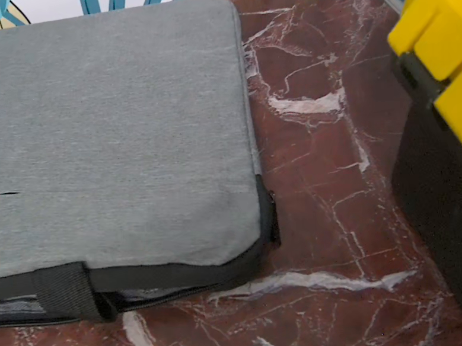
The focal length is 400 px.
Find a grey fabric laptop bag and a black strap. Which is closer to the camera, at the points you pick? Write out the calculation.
Grey fabric laptop bag: pixel (38, 181), depth ~ 31.2 cm
Black strap: pixel (62, 287), depth ~ 24.6 cm
Depths: 24.6 < 31.2
Answer: black strap
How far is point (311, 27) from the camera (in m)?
0.42
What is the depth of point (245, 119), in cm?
32.3
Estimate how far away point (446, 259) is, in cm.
22.9
